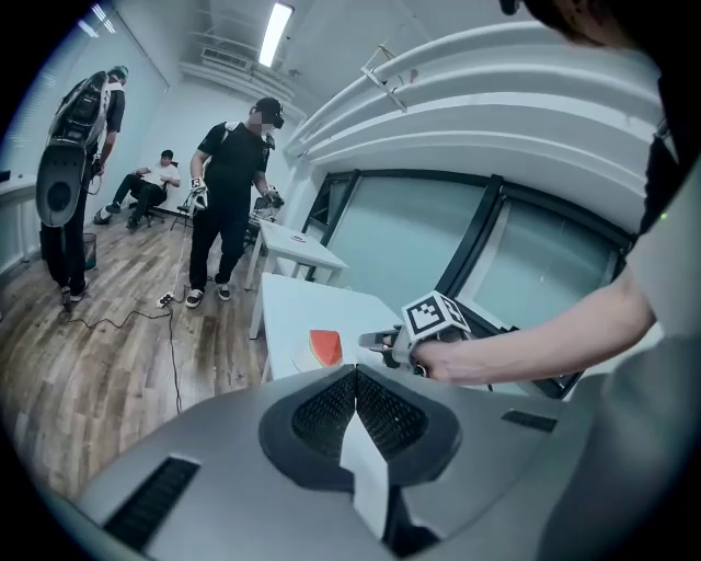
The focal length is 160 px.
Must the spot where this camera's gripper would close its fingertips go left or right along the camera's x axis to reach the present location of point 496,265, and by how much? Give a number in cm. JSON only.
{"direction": "right", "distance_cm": 82.9}

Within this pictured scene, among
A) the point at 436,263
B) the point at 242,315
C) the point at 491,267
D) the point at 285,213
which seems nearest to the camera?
the point at 491,267

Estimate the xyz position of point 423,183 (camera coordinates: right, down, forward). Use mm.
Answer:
(594, -836, 1219)

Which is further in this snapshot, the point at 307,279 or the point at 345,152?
the point at 307,279

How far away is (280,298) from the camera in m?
0.467

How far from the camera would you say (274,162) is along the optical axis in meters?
2.591

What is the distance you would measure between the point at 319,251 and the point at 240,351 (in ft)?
3.055

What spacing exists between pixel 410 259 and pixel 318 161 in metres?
2.245

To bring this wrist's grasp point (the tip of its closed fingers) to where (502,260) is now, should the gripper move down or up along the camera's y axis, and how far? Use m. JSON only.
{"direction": "up", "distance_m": 0.179}

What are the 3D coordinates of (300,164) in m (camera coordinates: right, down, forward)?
(-0.979, -2.180, 2.620)

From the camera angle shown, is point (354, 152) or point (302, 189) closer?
point (354, 152)

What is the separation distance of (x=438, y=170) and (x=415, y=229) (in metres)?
0.524

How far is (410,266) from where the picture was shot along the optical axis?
1.209 m

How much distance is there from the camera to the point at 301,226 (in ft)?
8.664

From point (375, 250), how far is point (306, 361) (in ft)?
4.312

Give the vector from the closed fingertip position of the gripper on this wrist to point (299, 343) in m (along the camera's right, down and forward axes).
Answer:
(-0.127, 0.084, 0.234)

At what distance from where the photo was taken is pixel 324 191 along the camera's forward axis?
8.092 feet

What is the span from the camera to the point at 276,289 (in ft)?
1.635

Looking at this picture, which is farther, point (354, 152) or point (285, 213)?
point (285, 213)

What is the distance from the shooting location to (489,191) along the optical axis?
0.760 m

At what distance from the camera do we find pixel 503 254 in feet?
2.492

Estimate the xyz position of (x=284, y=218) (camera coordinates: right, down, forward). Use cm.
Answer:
(-127.6, -117.1, 281.2)

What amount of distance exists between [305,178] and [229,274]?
2.057 m

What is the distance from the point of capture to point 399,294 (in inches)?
48.91

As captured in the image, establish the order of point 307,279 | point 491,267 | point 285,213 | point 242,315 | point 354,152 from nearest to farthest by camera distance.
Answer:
point 491,267 → point 242,315 → point 354,152 → point 307,279 → point 285,213

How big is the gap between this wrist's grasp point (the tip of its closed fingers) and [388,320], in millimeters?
595

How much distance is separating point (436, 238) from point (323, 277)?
1.417 metres
